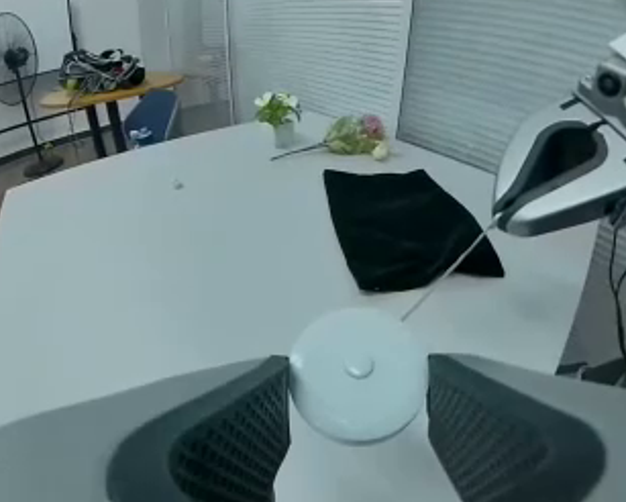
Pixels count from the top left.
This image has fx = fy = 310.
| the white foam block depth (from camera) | White foam block not found |
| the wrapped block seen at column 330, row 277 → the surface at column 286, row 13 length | Not in view |
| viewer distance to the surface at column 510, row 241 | 47.2 centimetres |
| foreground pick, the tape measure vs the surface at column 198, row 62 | The tape measure |
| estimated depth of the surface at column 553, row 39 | 44.9 centimetres |
